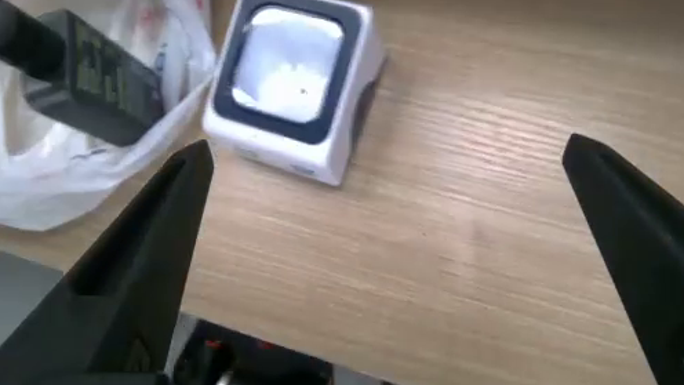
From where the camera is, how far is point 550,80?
12.37 inches

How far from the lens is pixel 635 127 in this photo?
30.0 cm

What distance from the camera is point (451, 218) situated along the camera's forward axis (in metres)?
0.310

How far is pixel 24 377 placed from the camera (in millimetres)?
63

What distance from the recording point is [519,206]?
304 mm

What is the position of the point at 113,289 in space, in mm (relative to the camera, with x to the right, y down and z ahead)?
(-41, 17, 81)

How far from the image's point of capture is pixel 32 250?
369 mm

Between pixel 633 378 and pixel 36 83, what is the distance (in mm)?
406

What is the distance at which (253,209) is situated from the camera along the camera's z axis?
13.23 inches

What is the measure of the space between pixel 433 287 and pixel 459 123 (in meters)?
0.117

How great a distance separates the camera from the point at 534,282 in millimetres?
296

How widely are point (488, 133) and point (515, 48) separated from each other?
67mm

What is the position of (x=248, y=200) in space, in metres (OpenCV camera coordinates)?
(-0.069, 0.006, 0.338)

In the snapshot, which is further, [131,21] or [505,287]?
[131,21]

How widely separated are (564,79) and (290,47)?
194 mm

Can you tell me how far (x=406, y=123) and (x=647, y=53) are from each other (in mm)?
176

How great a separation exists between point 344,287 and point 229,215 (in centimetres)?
10.1

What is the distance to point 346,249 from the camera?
1.046ft

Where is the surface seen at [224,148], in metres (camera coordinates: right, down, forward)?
(-0.091, -0.034, 0.348)
